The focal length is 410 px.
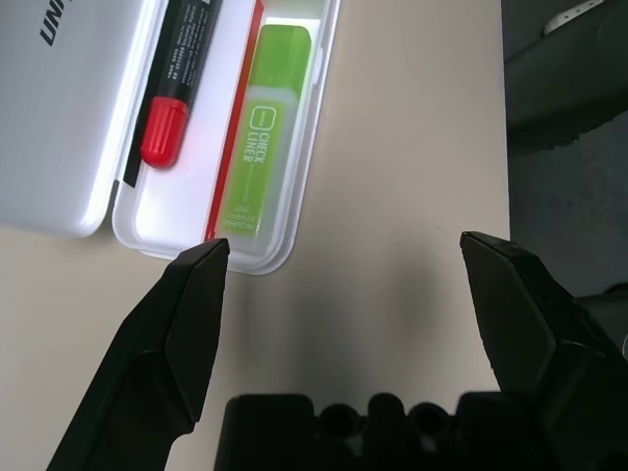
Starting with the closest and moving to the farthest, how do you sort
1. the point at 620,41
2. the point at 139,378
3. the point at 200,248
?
the point at 139,378
the point at 200,248
the point at 620,41

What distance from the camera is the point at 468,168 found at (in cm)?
18.6

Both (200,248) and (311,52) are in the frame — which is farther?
(311,52)

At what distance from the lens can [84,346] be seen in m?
0.194

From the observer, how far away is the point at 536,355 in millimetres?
78

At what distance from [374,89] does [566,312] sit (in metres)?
0.151

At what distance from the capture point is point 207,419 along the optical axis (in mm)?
182

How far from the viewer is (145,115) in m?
0.200

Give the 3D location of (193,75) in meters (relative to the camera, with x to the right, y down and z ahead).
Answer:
(-0.060, -0.079, 0.203)

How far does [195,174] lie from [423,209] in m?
0.109

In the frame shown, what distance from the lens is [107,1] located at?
0.185 meters

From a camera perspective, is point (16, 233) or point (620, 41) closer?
point (16, 233)

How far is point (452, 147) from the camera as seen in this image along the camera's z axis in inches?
7.44

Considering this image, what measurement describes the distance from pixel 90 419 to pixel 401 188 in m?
0.153

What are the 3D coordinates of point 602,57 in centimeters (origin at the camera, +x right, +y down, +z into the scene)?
(22.6, -13.9, 32.1)

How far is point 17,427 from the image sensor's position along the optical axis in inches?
7.55

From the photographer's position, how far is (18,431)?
0.191 meters

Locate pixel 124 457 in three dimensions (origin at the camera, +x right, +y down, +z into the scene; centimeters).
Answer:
(-3.3, 3.8, 7.1)

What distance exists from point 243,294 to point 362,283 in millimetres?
55

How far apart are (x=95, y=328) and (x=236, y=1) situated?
179 millimetres

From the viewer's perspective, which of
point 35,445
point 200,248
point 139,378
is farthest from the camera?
point 35,445

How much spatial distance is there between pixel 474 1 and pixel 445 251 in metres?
0.125
